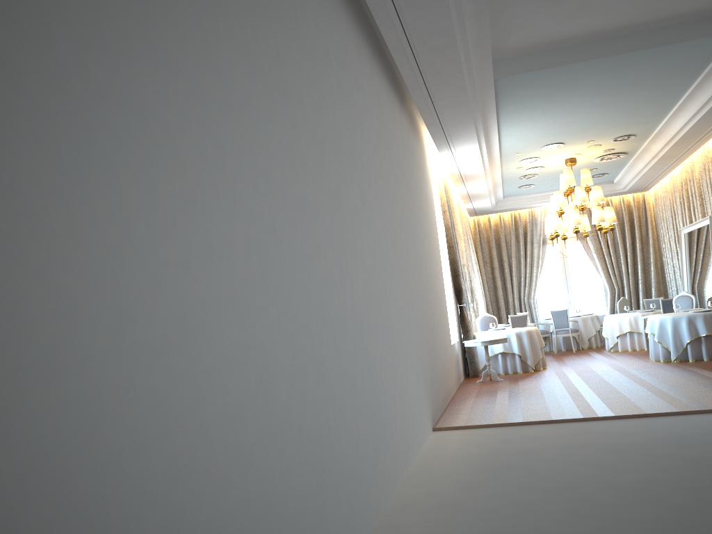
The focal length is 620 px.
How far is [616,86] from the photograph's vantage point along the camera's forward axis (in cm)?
898

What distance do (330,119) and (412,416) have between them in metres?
3.14

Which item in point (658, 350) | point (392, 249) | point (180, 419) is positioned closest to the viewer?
point (180, 419)

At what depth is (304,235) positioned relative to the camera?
351cm

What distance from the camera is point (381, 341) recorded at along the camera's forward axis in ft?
16.9

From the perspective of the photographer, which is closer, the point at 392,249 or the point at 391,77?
the point at 392,249

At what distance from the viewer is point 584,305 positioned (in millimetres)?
23959

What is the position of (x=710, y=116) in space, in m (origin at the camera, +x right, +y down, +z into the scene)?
(5.86, -2.49, 10.18)

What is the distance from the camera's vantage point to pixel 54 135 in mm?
1602

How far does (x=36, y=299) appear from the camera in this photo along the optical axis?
147 centimetres

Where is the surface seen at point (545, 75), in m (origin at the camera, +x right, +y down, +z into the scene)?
(2.53, -2.55, 8.22)

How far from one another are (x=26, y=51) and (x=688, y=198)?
15123mm

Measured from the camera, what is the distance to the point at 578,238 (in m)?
17.7

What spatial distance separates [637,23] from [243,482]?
7.45m

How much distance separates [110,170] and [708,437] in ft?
18.7

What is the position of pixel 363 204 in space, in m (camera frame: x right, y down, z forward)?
(0.07, -0.52, 5.18)

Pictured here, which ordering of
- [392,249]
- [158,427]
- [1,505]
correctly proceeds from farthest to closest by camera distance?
[392,249]
[158,427]
[1,505]

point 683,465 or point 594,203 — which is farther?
point 594,203

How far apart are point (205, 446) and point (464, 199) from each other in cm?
1371

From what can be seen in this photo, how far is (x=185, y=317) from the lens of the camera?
2122 millimetres

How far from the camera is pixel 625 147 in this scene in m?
12.8

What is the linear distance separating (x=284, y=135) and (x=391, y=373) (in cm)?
269

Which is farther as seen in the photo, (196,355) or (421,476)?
(421,476)
